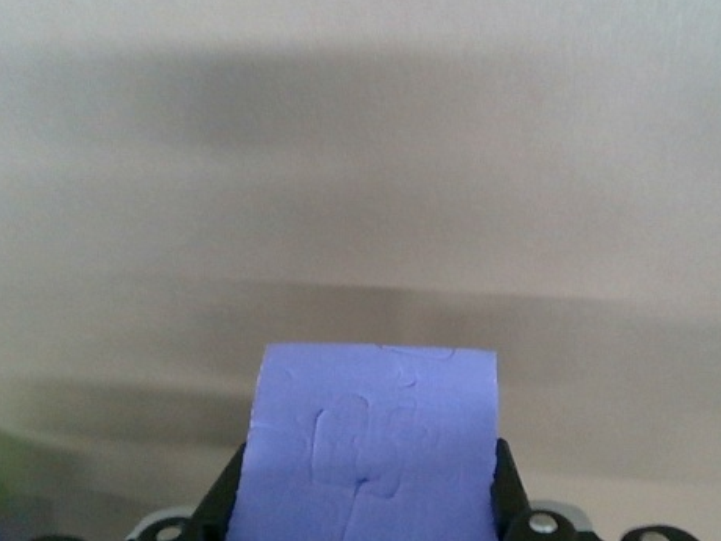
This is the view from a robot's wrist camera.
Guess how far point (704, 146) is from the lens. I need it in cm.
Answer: 18.7
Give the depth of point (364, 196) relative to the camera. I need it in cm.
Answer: 21.6
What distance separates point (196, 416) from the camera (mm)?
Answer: 271
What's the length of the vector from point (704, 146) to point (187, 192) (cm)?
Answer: 18.1
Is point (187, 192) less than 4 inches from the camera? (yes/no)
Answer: No
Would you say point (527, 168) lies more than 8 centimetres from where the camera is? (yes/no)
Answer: Yes
